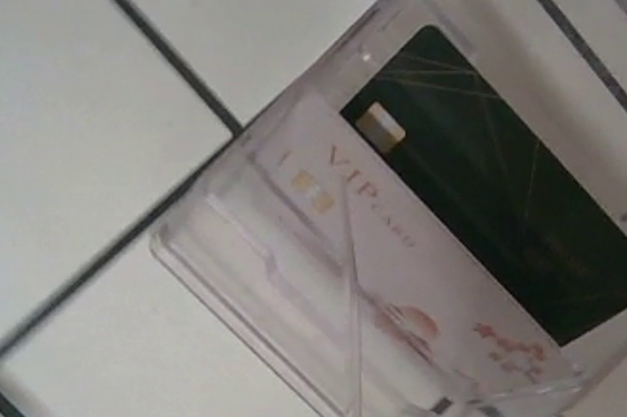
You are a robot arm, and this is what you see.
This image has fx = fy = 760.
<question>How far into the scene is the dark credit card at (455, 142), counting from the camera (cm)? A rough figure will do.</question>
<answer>18 cm</answer>
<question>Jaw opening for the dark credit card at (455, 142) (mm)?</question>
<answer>30 mm</answer>
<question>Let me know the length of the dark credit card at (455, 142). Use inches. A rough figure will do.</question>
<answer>3 in</answer>
